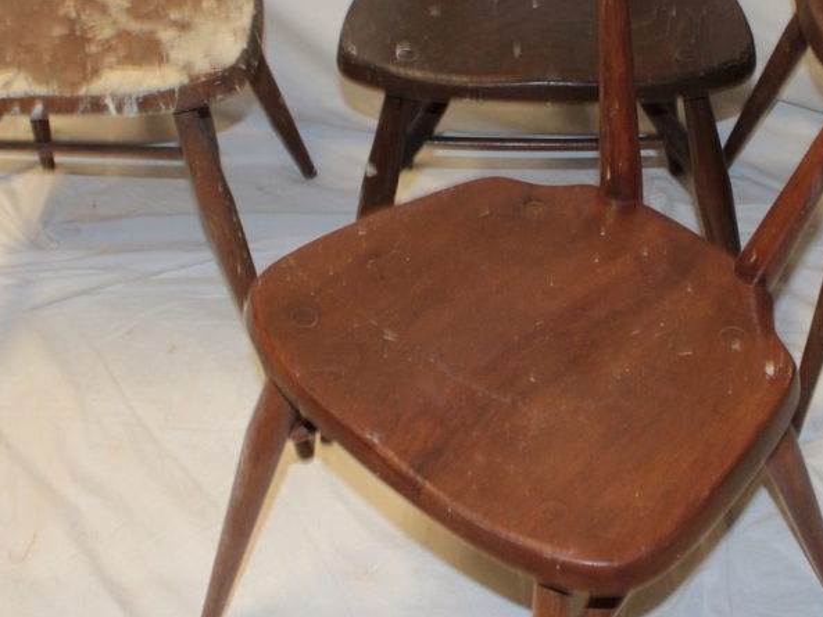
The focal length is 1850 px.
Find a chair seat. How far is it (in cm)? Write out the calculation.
Location: (536, 373)
Edges: (257, 286), (769, 444)
Span in the image = sqrt((769 - 257)**2 + (444 - 286)**2) = 536 px
True span ~ 41.1 cm
Depth = focal length * true span / span in the image = 1850 * 41.1 / 536 = 141.9 cm
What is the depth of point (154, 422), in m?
1.825
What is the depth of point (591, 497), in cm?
132.6
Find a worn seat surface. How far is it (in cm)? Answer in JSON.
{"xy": [70, 25], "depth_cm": 169.5}
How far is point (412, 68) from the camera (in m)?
1.653
